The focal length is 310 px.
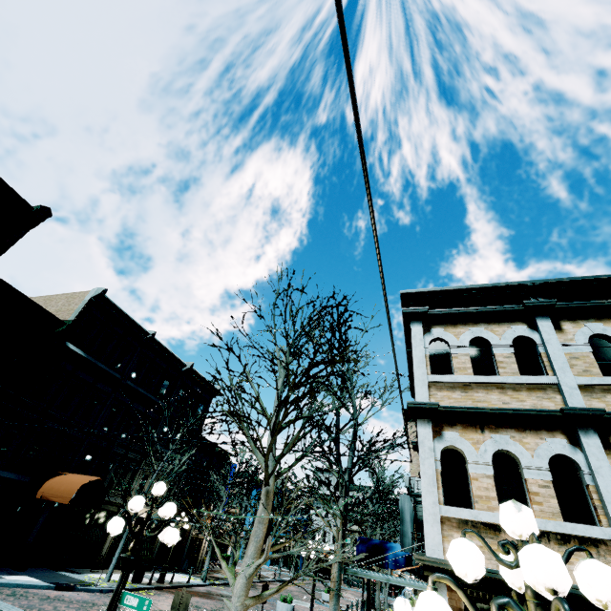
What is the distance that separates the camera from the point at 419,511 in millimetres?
16797

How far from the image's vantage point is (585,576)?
195cm

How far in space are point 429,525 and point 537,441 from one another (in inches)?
111

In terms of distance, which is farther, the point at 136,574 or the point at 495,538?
the point at 136,574

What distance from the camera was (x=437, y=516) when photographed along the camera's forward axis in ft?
19.3

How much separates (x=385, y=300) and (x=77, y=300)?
2393 cm

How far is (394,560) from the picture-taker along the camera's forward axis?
1862cm

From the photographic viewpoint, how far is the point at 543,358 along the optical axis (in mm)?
7266

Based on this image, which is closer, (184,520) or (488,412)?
(488,412)

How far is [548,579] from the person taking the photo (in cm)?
172

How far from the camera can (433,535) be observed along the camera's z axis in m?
5.72

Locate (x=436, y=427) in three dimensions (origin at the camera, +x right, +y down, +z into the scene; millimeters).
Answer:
(3009, 2791, 7004)

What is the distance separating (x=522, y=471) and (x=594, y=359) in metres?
3.17

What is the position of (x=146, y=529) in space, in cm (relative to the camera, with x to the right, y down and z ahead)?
(-272, 384, 523)

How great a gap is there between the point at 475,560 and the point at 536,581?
1.44 ft

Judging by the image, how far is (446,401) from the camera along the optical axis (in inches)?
287

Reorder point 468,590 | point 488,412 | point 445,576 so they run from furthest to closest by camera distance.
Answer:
1. point 488,412
2. point 468,590
3. point 445,576

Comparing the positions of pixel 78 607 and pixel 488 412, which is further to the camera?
pixel 78 607

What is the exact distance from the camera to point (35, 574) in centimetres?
1522

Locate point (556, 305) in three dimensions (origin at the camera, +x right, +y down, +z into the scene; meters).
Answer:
(6.39, -0.01, 7.79)

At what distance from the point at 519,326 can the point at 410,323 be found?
2.69 meters

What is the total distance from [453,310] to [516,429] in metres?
3.24

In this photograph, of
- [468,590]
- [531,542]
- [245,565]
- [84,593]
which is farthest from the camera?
[84,593]
